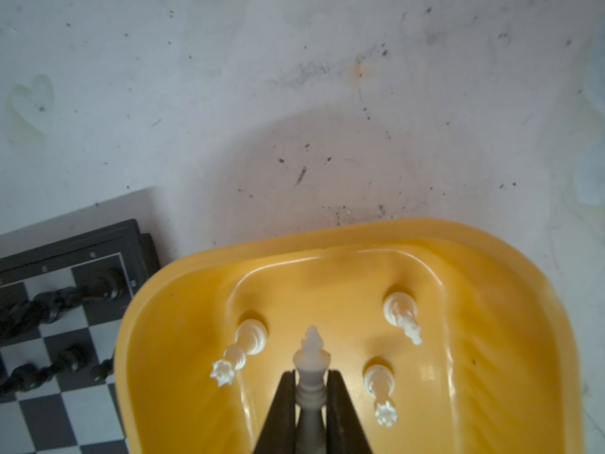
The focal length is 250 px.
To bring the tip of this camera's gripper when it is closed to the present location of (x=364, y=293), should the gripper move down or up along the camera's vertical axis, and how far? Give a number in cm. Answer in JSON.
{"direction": "up", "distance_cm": 1.9}

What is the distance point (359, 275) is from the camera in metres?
0.14

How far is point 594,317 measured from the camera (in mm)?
127

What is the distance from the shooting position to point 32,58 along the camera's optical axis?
173 mm

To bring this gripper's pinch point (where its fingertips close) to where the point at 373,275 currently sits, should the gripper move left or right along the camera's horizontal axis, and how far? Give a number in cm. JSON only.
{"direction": "right", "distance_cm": 3.8}

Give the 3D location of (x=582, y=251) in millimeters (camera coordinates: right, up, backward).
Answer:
(146, -12, -127)

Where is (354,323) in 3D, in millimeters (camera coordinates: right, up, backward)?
(31, -53, -145)

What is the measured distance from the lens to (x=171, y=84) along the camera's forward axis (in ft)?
0.52

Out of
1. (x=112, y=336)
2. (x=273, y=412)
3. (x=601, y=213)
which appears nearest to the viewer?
(x=273, y=412)

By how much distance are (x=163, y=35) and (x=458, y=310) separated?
0.22 metres

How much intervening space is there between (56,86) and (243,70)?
12.4 centimetres

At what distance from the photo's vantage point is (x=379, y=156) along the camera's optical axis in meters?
0.14

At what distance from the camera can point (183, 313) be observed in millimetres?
121

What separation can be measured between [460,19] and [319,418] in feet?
0.59

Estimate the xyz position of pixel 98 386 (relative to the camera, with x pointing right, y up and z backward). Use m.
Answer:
(-0.128, -0.094, -0.159)

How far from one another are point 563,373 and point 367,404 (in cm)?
10.3

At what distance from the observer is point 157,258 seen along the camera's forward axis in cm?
16.4

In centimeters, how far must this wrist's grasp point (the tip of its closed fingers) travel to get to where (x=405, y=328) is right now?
6.2

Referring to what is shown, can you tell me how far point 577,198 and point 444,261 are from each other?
0.07 m

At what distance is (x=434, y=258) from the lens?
0.13 metres

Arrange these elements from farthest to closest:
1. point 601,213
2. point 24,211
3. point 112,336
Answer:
point 24,211 → point 112,336 → point 601,213

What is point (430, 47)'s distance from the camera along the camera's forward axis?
133mm

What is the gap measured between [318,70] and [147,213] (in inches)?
5.21

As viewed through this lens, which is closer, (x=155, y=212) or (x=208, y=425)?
(x=208, y=425)

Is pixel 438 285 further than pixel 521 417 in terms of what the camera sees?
Yes

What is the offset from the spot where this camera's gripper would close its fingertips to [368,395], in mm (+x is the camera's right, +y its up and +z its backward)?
(38, -40, -55)
